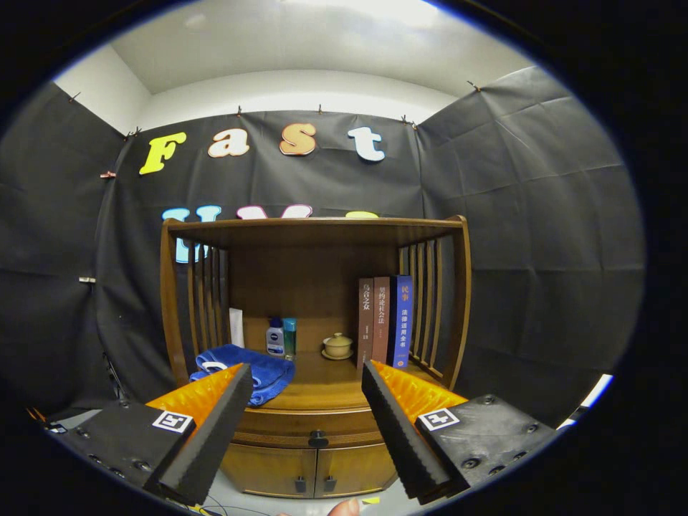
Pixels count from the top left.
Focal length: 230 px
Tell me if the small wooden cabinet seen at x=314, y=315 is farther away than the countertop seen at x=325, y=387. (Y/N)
Y.
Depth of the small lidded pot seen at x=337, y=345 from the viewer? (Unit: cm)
Approx. 58.7 cm.
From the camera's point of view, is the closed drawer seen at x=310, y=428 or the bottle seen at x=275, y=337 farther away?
The bottle.
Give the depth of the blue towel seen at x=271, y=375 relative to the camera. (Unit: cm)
Approx. 39.1 cm.
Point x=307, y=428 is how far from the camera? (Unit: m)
Approx. 0.311 m.
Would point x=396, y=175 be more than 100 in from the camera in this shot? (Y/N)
N.
